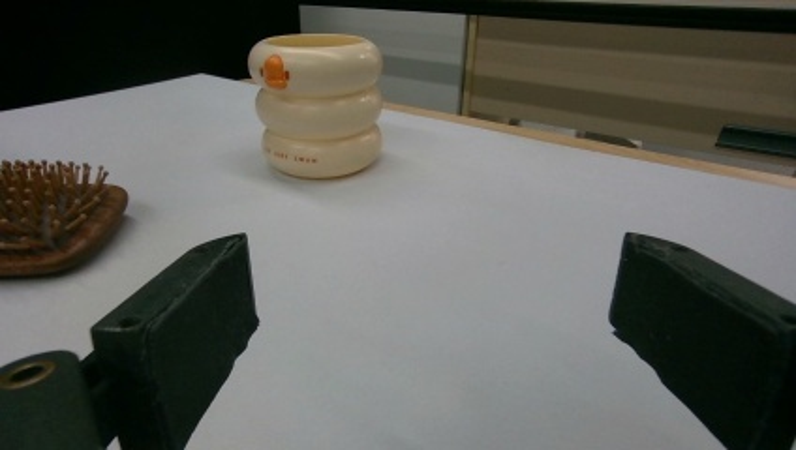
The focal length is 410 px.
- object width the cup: 9.7 cm
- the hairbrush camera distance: 23.5 cm
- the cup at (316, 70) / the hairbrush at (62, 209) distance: 17.5 cm
